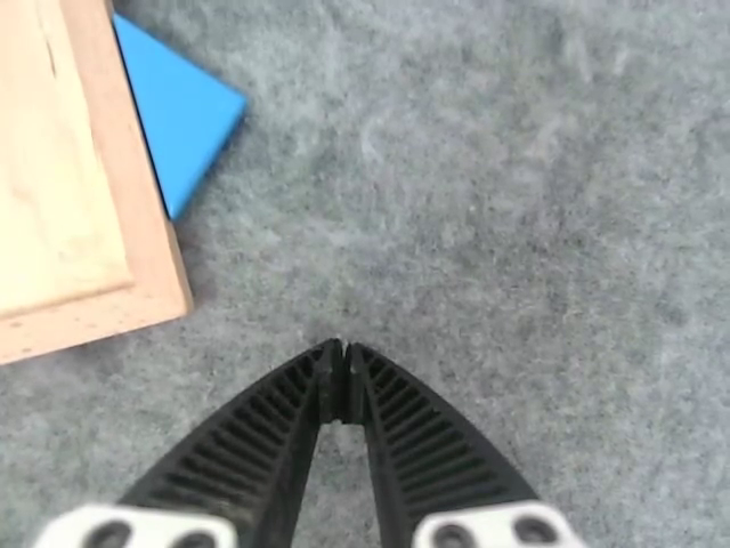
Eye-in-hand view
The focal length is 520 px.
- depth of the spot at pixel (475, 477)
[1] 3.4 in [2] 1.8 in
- 1
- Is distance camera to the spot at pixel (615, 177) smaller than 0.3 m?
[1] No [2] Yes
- 2
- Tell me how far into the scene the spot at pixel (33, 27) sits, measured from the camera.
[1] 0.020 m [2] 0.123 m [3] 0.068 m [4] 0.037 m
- 2
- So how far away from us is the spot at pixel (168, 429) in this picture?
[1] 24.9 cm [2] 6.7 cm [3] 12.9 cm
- 3
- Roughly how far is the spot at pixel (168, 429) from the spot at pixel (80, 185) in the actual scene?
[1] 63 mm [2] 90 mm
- 1
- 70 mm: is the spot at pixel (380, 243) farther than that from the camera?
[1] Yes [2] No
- 1
